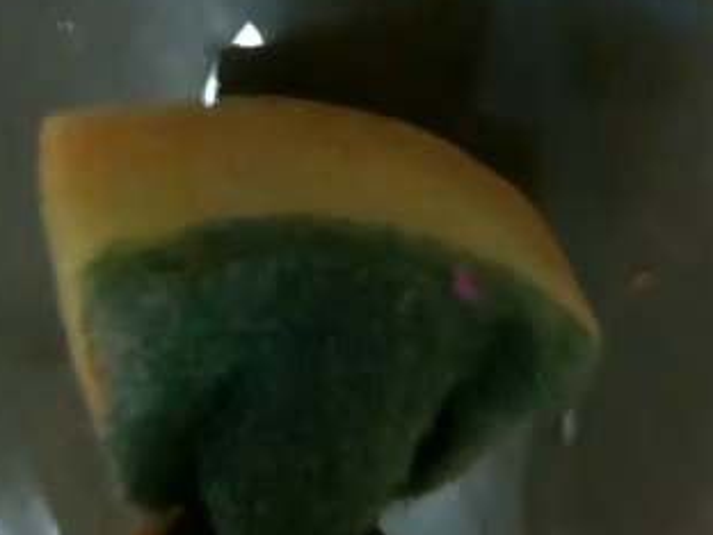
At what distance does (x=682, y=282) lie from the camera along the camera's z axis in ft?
0.410

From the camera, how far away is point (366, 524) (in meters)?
0.074

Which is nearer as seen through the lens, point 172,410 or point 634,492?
point 172,410

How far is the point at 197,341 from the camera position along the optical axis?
0.073 m

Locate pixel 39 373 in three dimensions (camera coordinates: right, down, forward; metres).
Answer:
(-0.058, 0.020, 0.132)

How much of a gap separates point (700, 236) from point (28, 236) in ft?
0.361

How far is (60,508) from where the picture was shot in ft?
0.467

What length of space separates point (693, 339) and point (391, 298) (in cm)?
7.4

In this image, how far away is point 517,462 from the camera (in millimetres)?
136

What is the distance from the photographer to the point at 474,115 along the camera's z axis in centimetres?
11.5

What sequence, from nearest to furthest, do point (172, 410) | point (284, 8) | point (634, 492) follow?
point (172, 410) → point (284, 8) → point (634, 492)

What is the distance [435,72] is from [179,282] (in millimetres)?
58

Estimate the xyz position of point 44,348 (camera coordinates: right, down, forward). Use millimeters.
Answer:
(-57, 15, 130)

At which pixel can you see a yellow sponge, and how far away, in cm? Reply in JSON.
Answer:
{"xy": [300, 328], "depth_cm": 7.3}

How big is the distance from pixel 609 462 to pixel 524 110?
6.4cm

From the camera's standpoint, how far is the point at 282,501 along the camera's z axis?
0.070 meters

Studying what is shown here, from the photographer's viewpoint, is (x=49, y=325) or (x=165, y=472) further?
(x=49, y=325)

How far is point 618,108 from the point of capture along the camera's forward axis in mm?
115
